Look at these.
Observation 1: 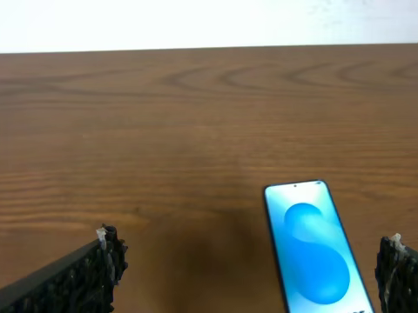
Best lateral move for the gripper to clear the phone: left.
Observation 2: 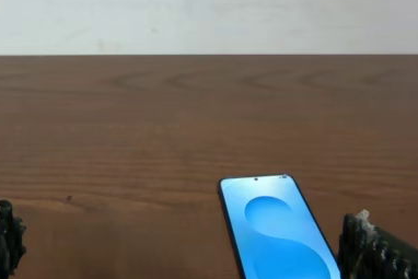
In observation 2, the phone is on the right.
